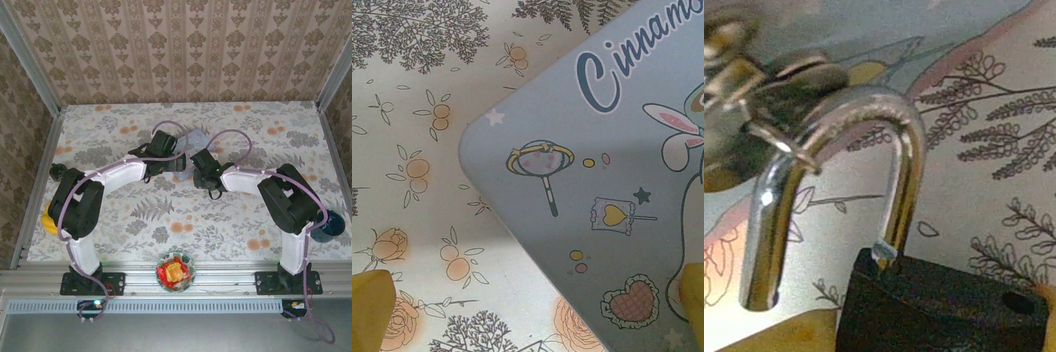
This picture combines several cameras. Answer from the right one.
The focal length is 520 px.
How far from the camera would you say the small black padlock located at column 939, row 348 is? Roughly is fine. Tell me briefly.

About 0.08m from the camera.

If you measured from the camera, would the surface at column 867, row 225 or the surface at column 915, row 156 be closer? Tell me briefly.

Closer: the surface at column 915, row 156

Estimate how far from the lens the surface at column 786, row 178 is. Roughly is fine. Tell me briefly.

Maybe 0.07m.

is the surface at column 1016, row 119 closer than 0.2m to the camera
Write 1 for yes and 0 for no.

1

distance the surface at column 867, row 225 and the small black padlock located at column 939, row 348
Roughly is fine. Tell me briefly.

0.03m

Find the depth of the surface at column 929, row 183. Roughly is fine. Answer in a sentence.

Its depth is about 0.10m.

